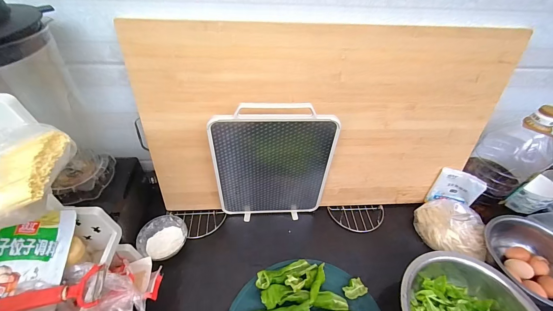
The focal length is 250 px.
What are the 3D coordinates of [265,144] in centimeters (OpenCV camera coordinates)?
(-2.4, -2.5, 56.9)

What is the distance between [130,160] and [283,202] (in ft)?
1.432

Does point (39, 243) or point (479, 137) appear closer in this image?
point (39, 243)

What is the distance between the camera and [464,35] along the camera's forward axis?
0.549 m

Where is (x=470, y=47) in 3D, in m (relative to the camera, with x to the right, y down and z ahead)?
(0.431, -0.241, 0.561)

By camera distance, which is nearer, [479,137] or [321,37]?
[321,37]

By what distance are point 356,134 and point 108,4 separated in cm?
59.6

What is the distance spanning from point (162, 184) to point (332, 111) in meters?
0.489

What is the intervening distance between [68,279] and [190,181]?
33.3cm

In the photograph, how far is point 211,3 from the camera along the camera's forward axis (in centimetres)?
49.0

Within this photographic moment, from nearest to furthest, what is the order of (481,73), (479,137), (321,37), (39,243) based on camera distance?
1. (39,243)
2. (321,37)
3. (481,73)
4. (479,137)

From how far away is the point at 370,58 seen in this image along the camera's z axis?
0.551 metres

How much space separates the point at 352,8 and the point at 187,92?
1.286ft

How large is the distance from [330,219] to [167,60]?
23.65 inches

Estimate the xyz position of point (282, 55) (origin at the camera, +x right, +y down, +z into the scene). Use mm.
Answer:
(12, -218, 552)

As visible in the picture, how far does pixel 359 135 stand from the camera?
64.6 centimetres

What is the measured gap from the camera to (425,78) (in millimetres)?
593

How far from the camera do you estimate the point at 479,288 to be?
2.036 ft

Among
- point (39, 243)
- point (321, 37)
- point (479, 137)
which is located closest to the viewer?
point (39, 243)

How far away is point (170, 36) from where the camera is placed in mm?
500

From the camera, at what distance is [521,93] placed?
0.687 meters

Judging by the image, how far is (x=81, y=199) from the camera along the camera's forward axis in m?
0.567
